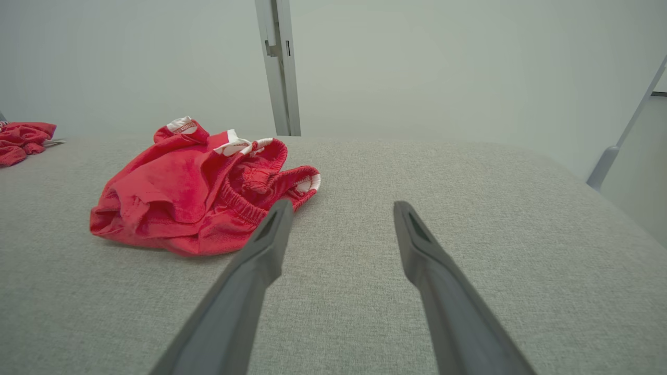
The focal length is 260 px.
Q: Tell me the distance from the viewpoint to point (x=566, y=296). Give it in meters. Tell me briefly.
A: It's 0.197 m away.
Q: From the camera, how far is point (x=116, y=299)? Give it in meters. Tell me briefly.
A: About 0.200 m.
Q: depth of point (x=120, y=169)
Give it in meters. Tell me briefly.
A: Point (x=120, y=169) sits about 0.364 m away.
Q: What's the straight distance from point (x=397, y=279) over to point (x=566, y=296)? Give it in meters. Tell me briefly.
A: About 0.134 m, straight-line.
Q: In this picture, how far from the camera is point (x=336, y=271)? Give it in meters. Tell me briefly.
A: Close to 0.217 m.
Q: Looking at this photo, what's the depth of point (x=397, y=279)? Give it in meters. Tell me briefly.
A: 0.210 m from the camera.
